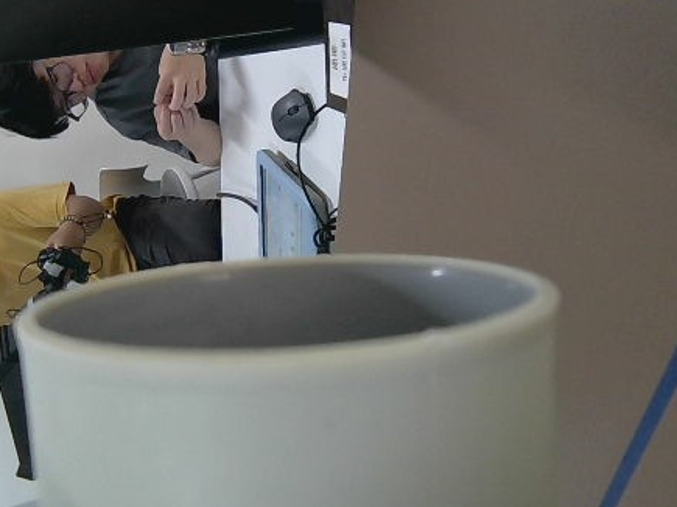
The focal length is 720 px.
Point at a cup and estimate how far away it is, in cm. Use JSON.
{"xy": [319, 430], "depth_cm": 9.0}
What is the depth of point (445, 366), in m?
0.10
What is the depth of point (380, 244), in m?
0.72
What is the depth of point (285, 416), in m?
0.09
